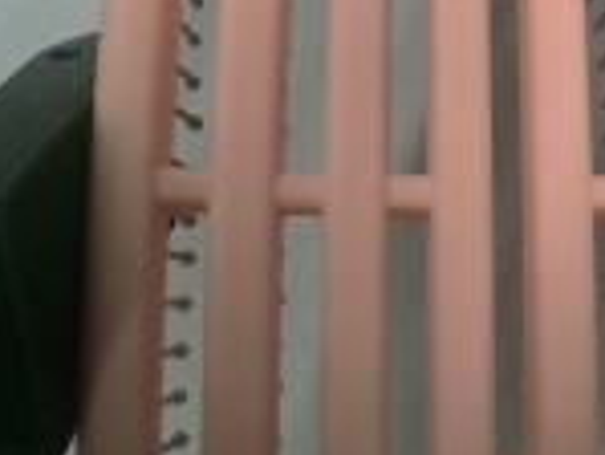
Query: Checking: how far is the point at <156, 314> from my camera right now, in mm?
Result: 80 mm
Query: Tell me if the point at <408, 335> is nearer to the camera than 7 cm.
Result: Nope
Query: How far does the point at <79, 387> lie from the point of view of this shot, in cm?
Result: 8.0 cm
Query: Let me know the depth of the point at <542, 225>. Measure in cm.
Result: 7.2 cm
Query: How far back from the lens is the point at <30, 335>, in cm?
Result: 7.3 cm
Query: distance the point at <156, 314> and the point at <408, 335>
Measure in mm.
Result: 72 mm
